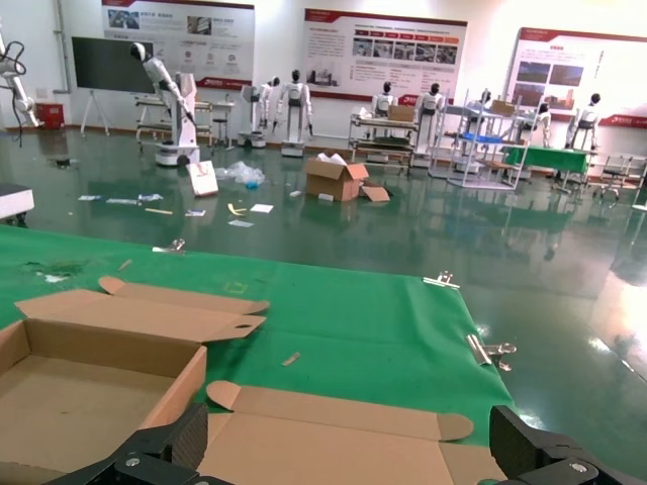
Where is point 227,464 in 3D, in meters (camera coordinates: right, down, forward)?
(-0.093, 0.208, 0.373)

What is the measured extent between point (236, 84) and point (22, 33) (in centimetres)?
317.7

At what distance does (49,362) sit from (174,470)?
1.677ft

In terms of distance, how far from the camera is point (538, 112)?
18.312ft

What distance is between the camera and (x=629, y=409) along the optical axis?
64.01 inches

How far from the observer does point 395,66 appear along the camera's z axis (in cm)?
598.4

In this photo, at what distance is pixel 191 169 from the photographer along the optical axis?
401.3 centimetres

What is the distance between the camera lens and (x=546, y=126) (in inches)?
224.67

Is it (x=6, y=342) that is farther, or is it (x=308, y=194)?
(x=308, y=194)

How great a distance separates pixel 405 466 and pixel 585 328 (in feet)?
7.654

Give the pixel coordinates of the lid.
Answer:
(334,414)

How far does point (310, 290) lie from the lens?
749mm

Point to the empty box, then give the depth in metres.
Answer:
[82, 395], 0.446 metres

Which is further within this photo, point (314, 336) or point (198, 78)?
point (198, 78)

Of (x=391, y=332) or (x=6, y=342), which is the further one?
(x=391, y=332)

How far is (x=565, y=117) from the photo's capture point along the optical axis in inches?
232.07

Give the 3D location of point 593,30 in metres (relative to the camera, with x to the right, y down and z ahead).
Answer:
(3.819, -3.056, 5.576)

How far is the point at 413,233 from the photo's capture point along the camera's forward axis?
3625 millimetres

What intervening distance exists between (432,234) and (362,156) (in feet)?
9.670
